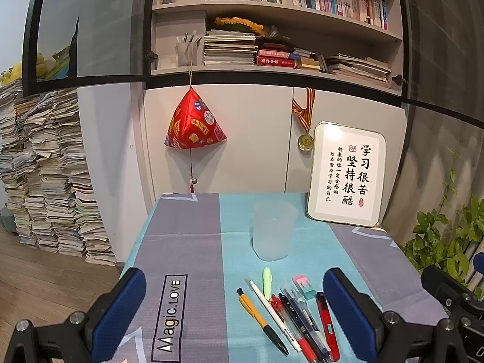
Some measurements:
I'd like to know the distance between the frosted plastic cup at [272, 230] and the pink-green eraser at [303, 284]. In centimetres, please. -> 10.5
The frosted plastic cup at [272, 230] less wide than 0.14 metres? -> yes
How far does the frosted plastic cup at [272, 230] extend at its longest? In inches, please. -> 4.7
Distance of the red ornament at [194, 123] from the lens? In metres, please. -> 0.607
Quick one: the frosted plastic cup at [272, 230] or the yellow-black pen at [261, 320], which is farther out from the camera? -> frosted plastic cup
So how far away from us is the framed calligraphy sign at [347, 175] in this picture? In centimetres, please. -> 49.7
